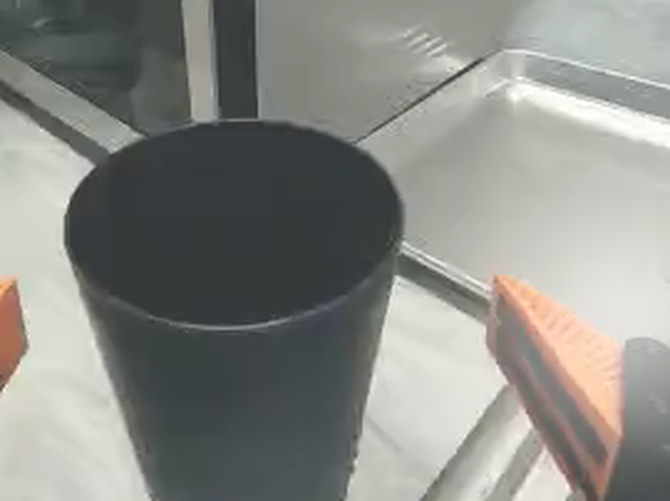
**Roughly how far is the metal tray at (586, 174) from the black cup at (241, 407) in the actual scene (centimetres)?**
Approx. 40.7 centimeters.

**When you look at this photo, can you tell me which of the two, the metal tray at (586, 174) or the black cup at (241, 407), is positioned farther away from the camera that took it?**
The metal tray.

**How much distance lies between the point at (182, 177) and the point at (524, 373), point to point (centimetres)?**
Approx. 11.5 centimeters.

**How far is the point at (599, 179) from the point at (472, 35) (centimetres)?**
Approx. 15.8 centimeters.

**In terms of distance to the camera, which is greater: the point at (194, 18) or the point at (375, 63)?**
The point at (375, 63).

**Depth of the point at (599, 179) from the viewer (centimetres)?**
Approx. 47.1 centimeters.

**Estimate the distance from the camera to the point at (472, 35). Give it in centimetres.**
Approx. 51.3 centimeters.

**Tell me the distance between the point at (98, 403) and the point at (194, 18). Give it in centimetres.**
Approx. 19.9 centimeters.

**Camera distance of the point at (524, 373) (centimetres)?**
Approx. 17.4 centimeters.

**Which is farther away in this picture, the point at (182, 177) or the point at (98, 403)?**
The point at (98, 403).

